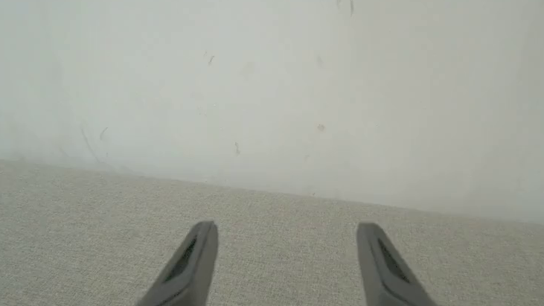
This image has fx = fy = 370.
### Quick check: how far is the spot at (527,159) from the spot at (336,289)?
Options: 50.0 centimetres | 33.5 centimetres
33.5 centimetres

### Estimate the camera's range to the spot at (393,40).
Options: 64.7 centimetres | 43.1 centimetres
43.1 centimetres

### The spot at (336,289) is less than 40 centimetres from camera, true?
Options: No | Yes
Yes

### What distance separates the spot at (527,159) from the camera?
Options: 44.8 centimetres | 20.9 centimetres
44.8 centimetres

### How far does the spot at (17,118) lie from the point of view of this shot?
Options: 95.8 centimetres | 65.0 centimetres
65.0 centimetres

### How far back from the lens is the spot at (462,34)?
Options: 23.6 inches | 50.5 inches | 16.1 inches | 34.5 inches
16.1 inches

